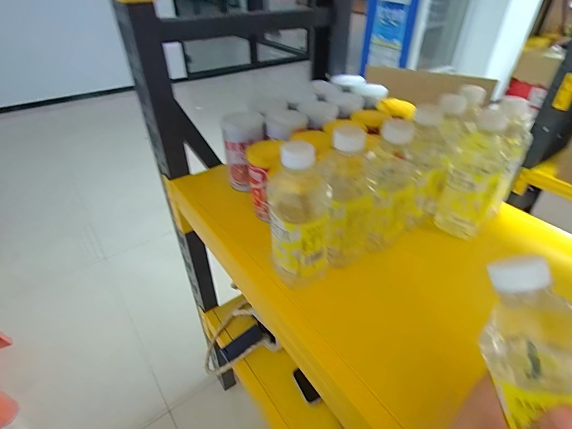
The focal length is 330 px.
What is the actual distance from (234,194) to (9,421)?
0.981 metres

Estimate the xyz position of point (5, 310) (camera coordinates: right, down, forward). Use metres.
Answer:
(-1.098, 0.377, 1.346)

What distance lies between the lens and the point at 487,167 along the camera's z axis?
0.383 meters

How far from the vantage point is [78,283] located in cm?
144.3

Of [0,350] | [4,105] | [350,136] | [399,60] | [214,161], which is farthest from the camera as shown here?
[399,60]

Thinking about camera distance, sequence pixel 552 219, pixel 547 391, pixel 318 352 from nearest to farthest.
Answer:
pixel 547 391, pixel 318 352, pixel 552 219

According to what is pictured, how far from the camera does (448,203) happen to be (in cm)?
43.0

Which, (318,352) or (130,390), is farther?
(130,390)

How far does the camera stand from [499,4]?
7.139 feet

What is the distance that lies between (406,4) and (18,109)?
2.473 meters

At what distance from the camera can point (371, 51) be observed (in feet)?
7.901

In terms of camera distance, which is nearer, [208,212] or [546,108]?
[208,212]

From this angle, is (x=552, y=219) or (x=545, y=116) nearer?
(x=545, y=116)

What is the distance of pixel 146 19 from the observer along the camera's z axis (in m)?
0.432

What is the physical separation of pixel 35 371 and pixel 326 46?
48.81 inches

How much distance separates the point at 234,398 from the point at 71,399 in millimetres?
508

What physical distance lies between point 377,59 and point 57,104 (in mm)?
2143

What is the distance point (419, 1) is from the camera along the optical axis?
207.8cm

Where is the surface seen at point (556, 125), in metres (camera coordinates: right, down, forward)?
(0.964, -0.319, 1.134)

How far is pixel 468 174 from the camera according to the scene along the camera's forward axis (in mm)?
390

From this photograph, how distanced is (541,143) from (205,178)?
1.259 m

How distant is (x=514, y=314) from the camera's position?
0.196 metres

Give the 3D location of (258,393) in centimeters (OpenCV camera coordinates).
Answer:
(-5.4, 35.7, 66.2)
